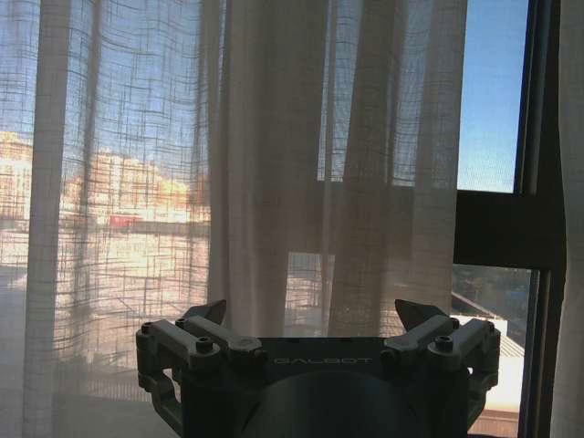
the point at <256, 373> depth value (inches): 4.2
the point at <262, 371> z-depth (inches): 4.3
